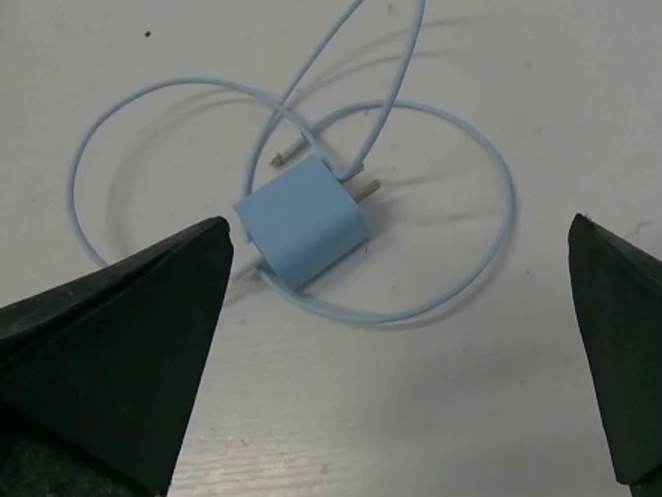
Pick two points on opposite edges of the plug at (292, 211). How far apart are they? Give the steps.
True size ≈ 4.2 cm
Edges: (271, 182), (330, 263)
Size in pixels = √((330 - 271)² + (263 - 182)²) = 100 px
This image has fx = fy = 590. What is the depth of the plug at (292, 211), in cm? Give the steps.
Depth = focal length · true size / size in pixels = 590 · 4.2 / 100 = 24.8 cm
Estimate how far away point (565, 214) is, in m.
0.256
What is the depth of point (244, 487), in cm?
21.0
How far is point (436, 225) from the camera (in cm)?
26.0
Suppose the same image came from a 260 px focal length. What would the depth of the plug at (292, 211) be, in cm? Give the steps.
Depth = focal length · true size / size in pixels = 260 · 4.2 / 100 = 10.9 cm
